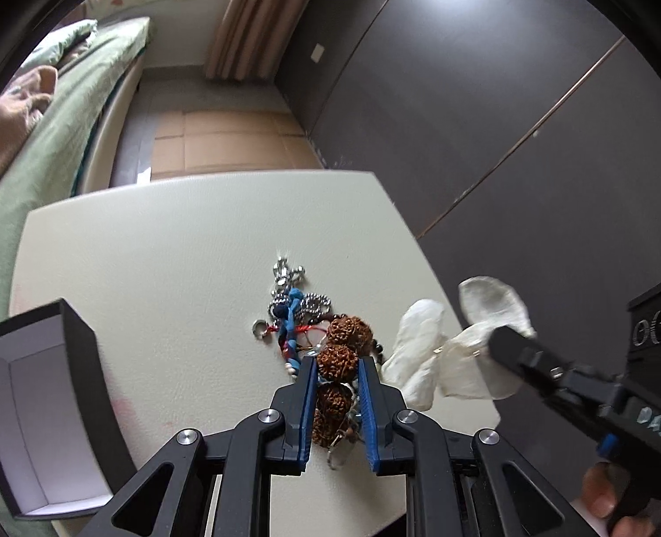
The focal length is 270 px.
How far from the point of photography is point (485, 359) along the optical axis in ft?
0.363

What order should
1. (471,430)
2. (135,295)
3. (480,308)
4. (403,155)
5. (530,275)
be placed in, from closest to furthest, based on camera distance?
(480,308) < (135,295) < (471,430) < (530,275) < (403,155)

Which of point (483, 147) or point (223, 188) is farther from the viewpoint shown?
point (483, 147)

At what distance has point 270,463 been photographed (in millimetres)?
59

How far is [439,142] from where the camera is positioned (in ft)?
2.015

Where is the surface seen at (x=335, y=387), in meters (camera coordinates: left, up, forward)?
(-0.002, -0.052, 0.110)

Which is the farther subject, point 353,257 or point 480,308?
point 353,257

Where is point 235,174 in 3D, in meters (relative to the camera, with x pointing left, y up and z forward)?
(0.100, 0.101, 0.262)

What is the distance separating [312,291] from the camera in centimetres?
22.8

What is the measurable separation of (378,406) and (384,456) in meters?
0.020

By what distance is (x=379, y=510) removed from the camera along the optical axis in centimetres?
14.2

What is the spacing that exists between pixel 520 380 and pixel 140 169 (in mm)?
1056

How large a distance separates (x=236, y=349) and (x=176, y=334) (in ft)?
0.149

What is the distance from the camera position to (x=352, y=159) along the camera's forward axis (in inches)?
36.11

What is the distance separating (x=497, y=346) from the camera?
10.6 centimetres

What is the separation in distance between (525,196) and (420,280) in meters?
0.397

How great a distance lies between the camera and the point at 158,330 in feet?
0.523

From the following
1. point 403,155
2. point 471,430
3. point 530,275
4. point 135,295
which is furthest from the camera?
point 403,155

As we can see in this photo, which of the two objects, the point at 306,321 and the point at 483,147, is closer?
the point at 306,321

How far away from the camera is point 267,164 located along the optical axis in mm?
951

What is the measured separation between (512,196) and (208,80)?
1584 mm

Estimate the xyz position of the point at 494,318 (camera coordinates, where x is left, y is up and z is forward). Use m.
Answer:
(-0.088, -0.025, 0.124)

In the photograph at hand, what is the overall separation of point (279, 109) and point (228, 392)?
142.4cm
